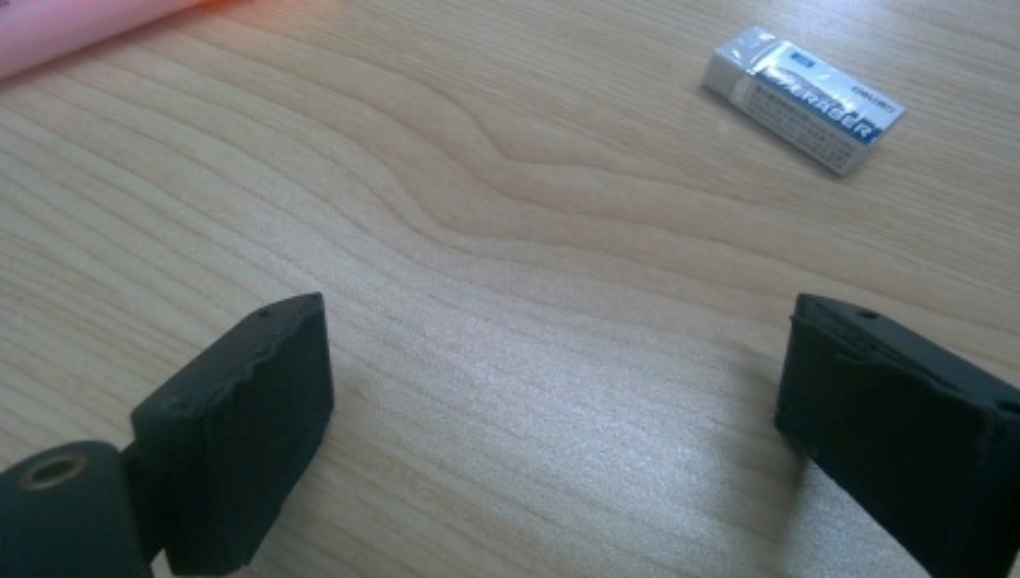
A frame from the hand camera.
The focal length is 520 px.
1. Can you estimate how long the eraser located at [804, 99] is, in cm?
4.3
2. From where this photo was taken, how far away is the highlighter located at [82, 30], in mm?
141
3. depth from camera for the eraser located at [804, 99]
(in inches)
4.8
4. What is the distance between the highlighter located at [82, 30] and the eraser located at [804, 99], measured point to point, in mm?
188
